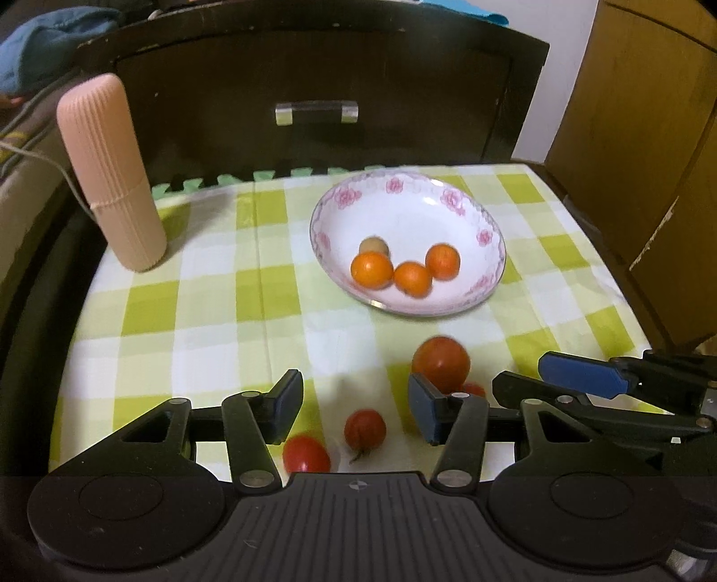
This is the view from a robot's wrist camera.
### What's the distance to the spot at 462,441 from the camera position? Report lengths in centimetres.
roughly 7.8 cm

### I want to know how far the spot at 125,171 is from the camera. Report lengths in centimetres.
roughly 20.3 cm

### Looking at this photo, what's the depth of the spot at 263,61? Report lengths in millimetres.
roughly 273 mm

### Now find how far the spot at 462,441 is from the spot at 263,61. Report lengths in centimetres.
roughly 37.0 cm

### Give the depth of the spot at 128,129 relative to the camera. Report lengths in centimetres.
roughly 18.9 cm

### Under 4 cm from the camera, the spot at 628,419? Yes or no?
no

